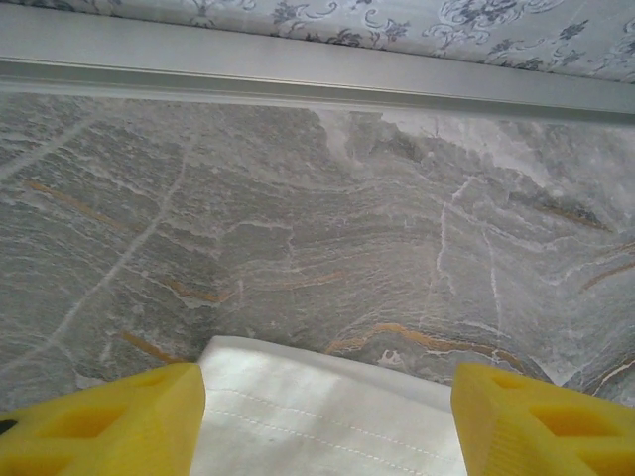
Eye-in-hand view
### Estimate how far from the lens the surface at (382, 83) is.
~17.8 centimetres.

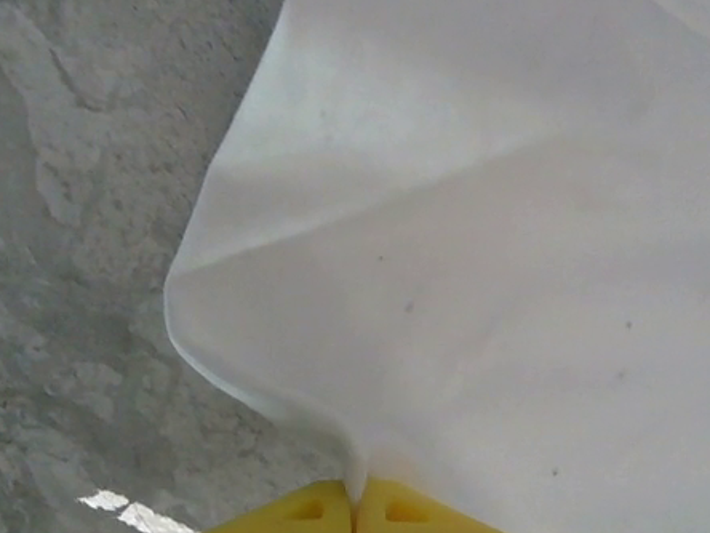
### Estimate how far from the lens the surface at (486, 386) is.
~15.1 centimetres.

